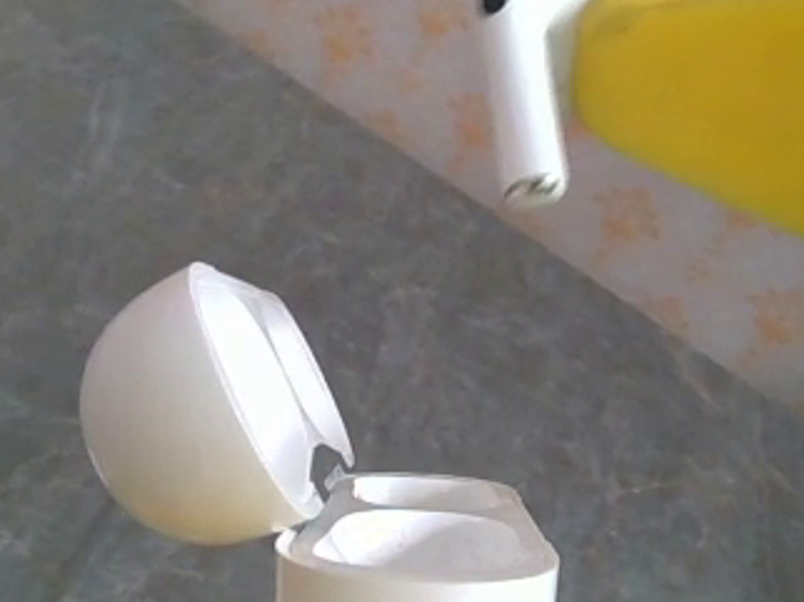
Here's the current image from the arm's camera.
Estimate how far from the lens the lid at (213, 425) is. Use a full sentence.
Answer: The lid at (213, 425) has a depth from the camera of 6.6 cm.
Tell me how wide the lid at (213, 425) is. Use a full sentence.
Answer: The width of the lid at (213, 425) is 1.9 cm.
